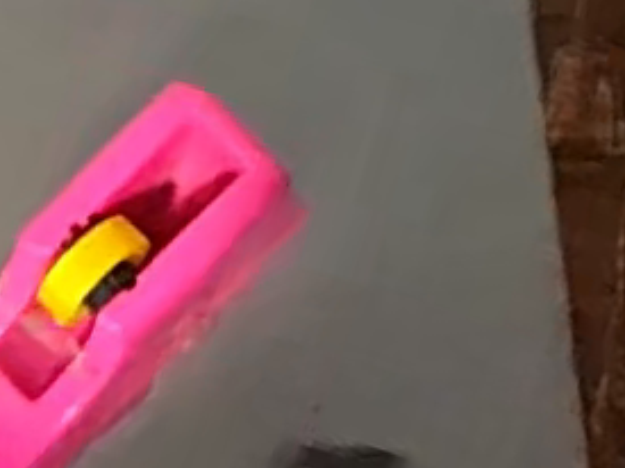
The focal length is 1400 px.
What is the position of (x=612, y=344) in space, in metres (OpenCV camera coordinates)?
(0.132, 0.048, 0.626)

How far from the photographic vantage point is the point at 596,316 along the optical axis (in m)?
0.63

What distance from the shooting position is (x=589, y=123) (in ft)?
2.09

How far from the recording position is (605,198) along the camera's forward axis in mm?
635

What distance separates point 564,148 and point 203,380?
2.571ft

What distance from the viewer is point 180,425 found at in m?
1.33

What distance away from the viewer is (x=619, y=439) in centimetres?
62.1

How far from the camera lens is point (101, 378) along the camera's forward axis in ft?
1.84

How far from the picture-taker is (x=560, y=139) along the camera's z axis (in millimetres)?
636

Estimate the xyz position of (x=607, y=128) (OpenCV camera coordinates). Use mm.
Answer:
(135, -49, 637)

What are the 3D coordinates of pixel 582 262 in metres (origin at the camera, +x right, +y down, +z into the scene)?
(0.121, 0.012, 0.631)

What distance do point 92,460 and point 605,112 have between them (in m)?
0.85

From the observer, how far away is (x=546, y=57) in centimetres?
64.4

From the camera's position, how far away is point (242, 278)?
62.8cm
